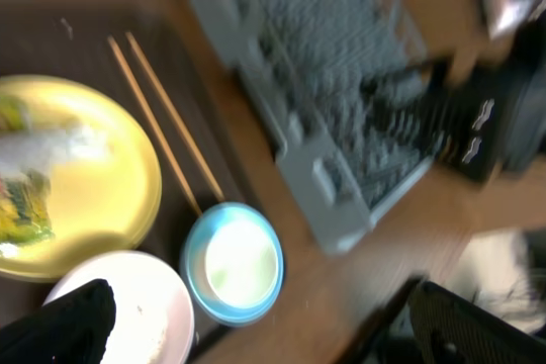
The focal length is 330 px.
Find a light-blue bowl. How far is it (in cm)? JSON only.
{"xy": [226, 212], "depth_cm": 35.9}
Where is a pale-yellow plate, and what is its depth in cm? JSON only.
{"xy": [103, 200], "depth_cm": 32.5}
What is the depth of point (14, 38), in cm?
32.7
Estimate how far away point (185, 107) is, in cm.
42.2
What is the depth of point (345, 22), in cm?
67.2
